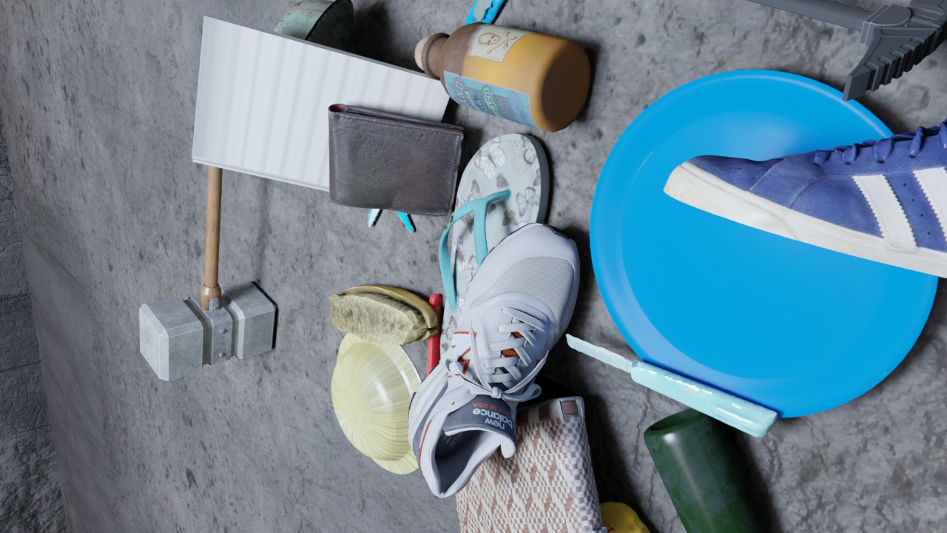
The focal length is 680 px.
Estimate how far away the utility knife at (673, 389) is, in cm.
48.7
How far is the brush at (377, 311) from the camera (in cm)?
74.2
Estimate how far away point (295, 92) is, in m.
0.612
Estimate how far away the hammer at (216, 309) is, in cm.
89.0
